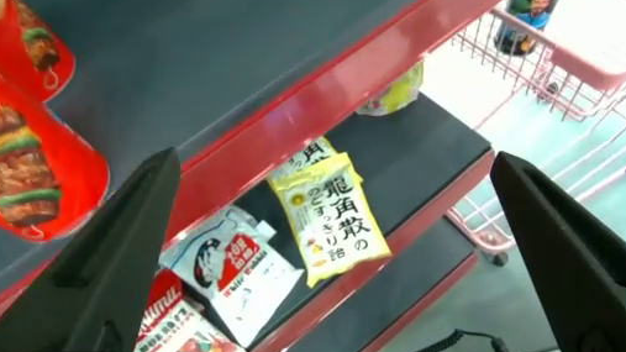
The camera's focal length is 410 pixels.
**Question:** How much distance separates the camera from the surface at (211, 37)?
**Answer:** 0.29 m

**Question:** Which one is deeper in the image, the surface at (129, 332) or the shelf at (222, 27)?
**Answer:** The shelf at (222, 27)

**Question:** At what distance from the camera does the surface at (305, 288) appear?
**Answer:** 0.61 m

